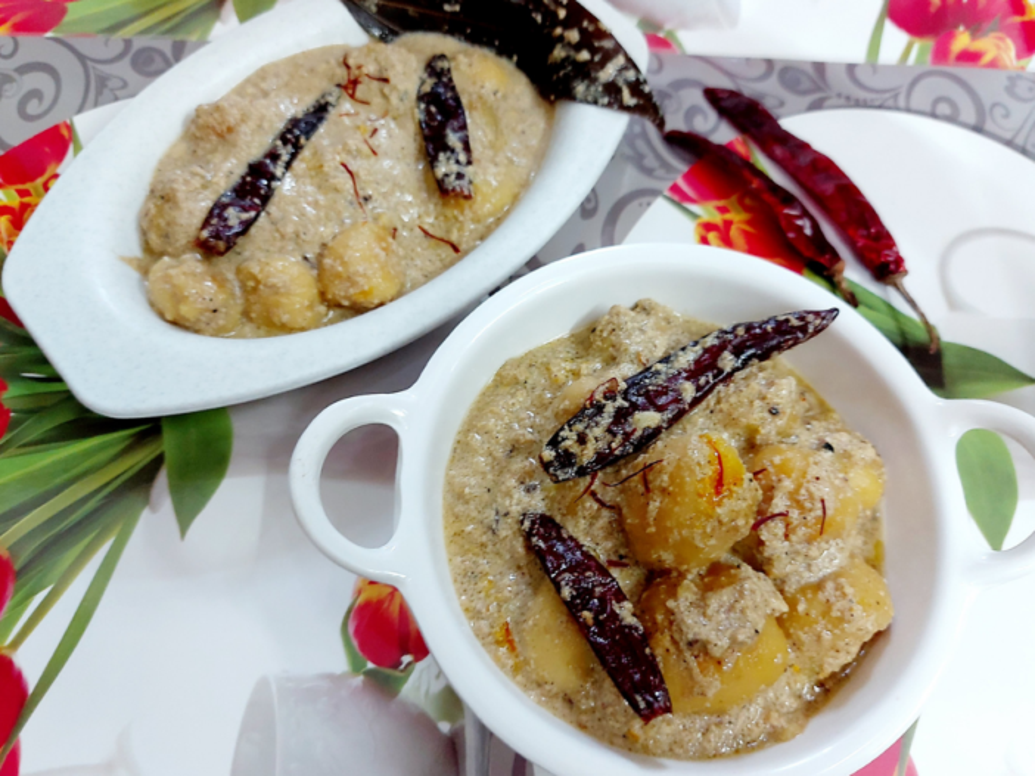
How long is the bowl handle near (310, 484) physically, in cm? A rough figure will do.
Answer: Around 4 centimeters.
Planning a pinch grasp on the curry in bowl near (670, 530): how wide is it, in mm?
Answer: Around 117 millimeters.
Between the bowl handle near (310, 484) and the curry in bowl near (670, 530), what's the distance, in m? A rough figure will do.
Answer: Around 0.09 meters.
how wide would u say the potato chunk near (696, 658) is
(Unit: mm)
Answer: Around 36 millimeters.
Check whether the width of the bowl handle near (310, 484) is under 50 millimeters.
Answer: Yes.
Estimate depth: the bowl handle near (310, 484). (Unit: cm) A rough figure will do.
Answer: Around 19 centimeters.
